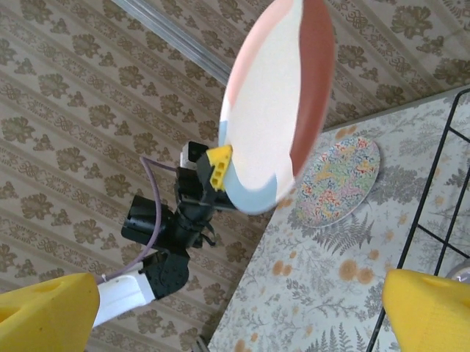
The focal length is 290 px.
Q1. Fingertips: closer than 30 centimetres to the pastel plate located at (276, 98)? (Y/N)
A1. Y

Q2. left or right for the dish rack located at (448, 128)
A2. right

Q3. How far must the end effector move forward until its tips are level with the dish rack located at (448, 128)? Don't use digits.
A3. twenty-nine centimetres

